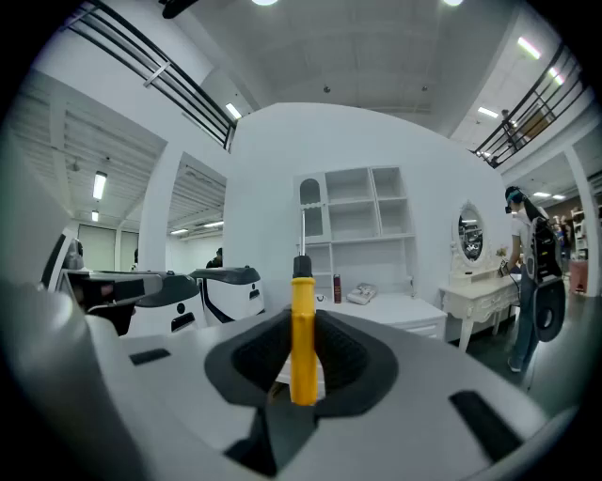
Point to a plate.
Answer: Not in frame
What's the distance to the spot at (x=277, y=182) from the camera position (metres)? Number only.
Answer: 1.67
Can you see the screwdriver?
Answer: Yes
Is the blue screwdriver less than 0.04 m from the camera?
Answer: Not visible
